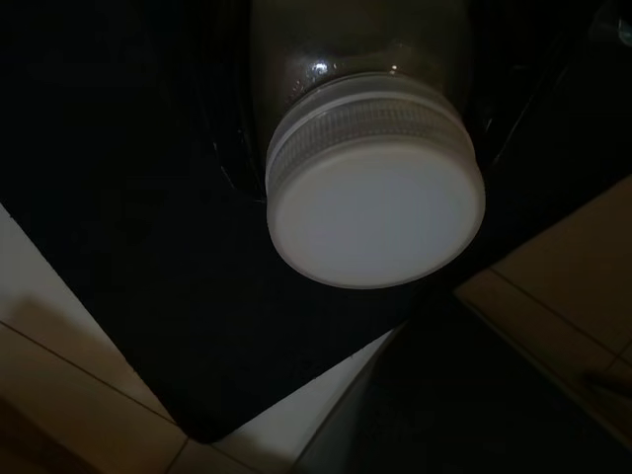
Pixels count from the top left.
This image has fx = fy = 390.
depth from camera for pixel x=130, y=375 approx. 0.732 m
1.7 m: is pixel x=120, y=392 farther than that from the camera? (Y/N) N
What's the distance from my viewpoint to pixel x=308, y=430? approx. 0.746 m
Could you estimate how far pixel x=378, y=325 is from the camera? approx. 0.708 m
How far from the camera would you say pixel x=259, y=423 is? approx. 0.746 m
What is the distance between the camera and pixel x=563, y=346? approx. 0.753 m
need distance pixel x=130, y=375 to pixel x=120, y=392 approx. 0.043 m
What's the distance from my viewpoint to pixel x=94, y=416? approx. 0.754 m
